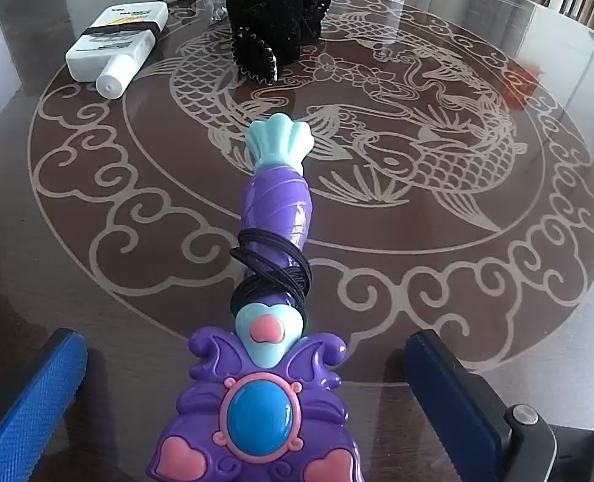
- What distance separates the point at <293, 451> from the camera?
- The depth is 8.0 centimetres.
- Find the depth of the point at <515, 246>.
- 14.7 centimetres, roughly.
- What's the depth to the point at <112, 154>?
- Approximately 15.0 centimetres.
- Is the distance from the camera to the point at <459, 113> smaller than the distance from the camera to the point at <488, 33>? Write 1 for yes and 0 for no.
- 1
